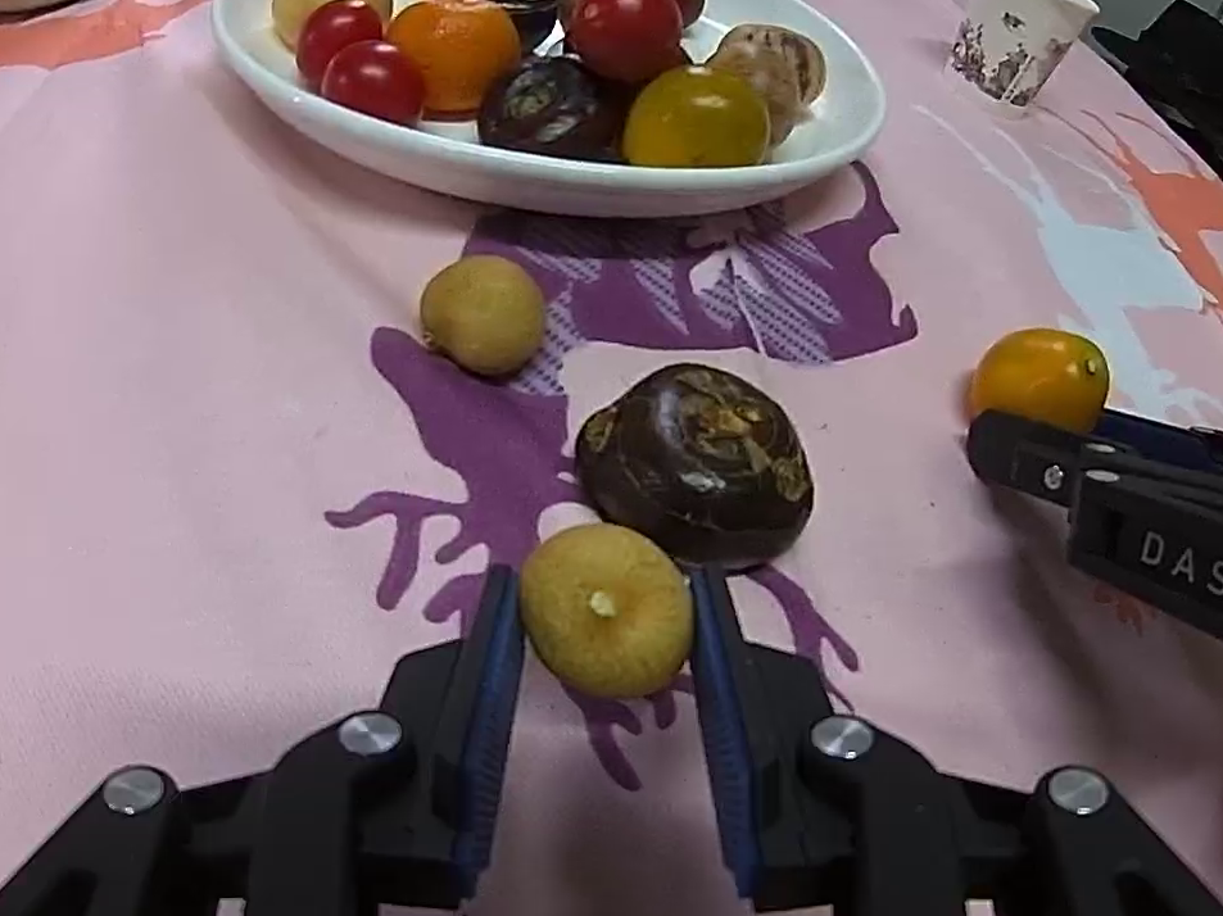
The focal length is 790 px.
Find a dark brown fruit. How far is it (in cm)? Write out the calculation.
Location: (694, 465)
Endpoints: (599, 409), (808, 522)
Apparent size = sqrt((808 - 599)^2 + (522 - 409)^2) = 238 px
True size: about 4.8 cm
Distance from the camera = focal length * true size / apparent size = 790 * 4.8 / 238 = 15.9 cm
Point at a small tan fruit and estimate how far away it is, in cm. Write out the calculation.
Location: (483, 313)
Endpoints: (441, 271), (531, 361)
Apparent size = sqrt((531 - 441)^2 + (361 - 271)^2) = 127 px
True size: about 2.9 cm
Distance from the camera = focal length * true size / apparent size = 790 * 2.9 / 127 = 18.0 cm
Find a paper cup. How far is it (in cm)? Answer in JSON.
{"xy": [1018, 31], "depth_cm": 34.0}
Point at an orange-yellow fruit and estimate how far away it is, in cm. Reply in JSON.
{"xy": [1037, 377], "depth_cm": 18.7}
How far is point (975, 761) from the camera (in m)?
0.14
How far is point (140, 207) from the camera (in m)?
0.19
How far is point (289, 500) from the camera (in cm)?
15.0
